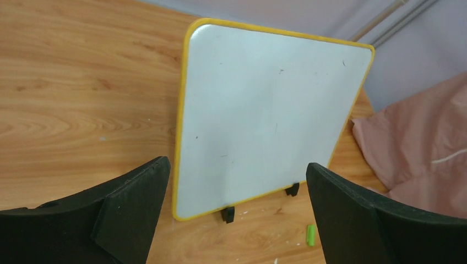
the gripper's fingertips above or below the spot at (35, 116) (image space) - Below.
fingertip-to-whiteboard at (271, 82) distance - 0.19 meters.
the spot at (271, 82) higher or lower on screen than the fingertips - Higher.
